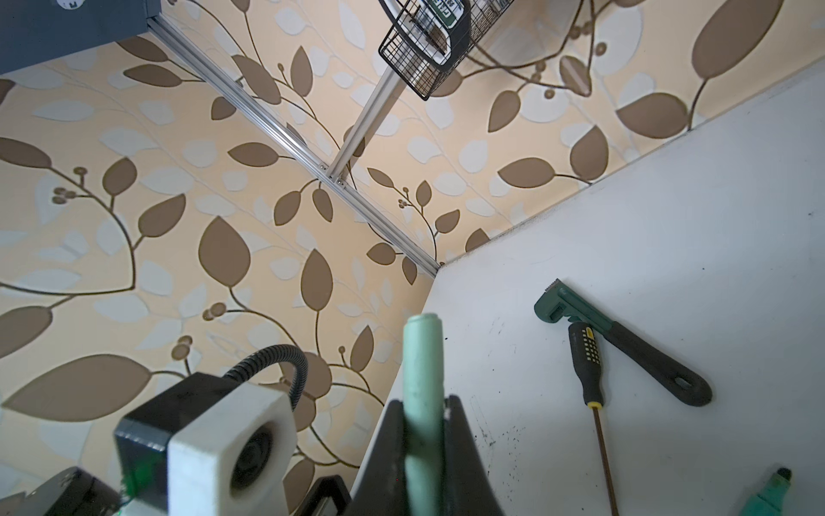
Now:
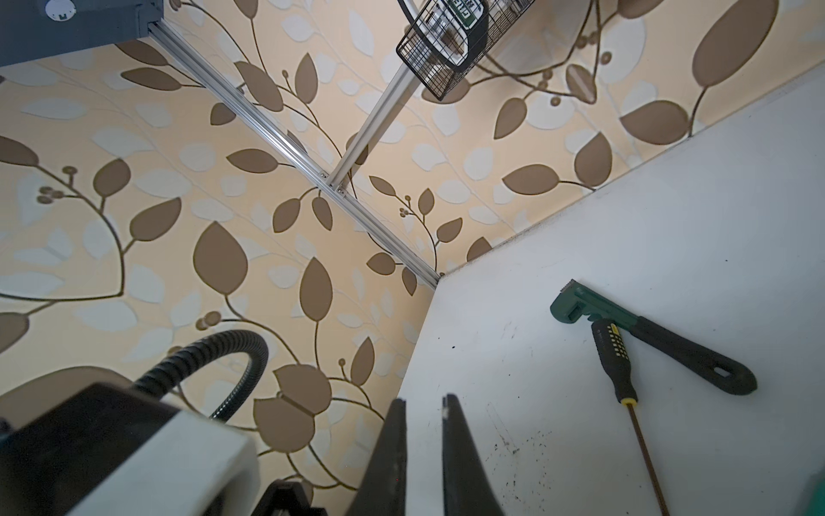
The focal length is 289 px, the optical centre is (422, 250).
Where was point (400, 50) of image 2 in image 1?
[382, 51]
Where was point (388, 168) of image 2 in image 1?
[385, 160]
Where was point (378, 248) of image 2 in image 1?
[379, 238]
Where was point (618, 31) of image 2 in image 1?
[613, 20]
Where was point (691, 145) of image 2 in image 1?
[688, 140]
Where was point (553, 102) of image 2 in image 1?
[547, 95]
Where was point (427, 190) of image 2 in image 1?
[424, 182]
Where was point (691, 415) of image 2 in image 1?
[649, 421]
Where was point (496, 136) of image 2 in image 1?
[491, 129]
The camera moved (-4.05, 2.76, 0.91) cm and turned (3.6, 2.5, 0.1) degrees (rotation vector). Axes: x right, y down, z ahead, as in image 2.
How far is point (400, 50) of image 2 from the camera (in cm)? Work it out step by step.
In image 1: (382, 51)
Lens distortion: small, but non-square pixels can throw off triangulation
Estimated depth: about 39.1 cm
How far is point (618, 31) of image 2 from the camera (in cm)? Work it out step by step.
In image 1: (613, 20)
Lens distortion: small, but non-square pixels can throw off triangulation
Estimated depth: about 43.7 cm
